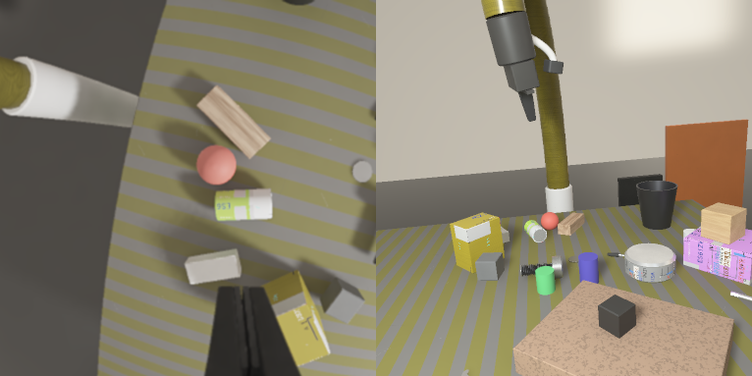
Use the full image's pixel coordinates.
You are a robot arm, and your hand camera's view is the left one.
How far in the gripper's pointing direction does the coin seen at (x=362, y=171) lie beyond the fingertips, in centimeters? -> About 23.7 cm.
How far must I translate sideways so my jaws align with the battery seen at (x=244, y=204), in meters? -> 0.023 m to the right.
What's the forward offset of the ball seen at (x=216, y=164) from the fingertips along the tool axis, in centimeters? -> About 22.4 cm.
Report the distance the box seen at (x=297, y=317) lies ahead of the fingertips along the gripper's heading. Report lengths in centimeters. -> About 14.0 cm.
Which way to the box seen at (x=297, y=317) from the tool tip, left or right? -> Right.
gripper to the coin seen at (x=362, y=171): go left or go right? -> Right.
